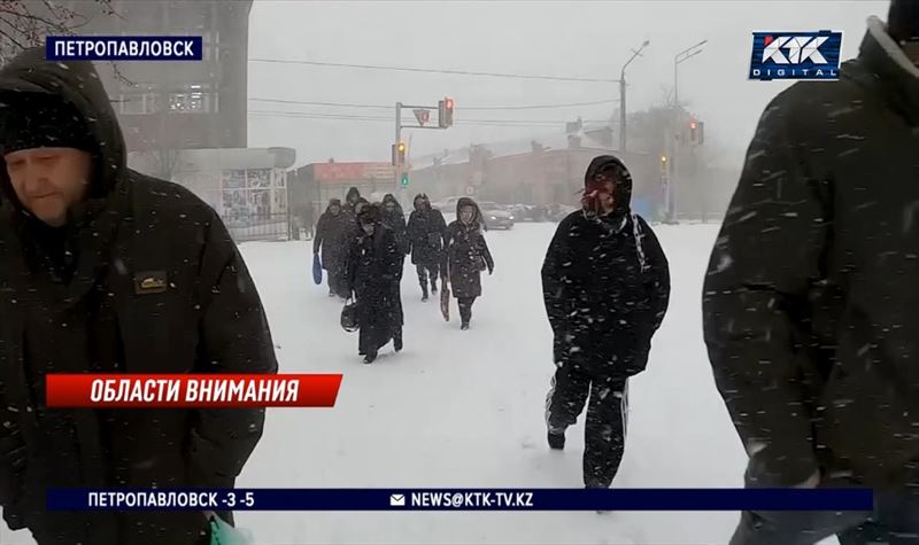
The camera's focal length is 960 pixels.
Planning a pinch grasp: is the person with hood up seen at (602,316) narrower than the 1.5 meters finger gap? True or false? true
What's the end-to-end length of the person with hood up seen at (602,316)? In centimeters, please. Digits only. 169.9
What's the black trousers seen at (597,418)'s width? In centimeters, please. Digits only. 41.3
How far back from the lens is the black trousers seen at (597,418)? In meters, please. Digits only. 4.945
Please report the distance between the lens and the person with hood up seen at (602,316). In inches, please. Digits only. 194.2
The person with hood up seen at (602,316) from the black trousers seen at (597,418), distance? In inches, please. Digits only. 20.7
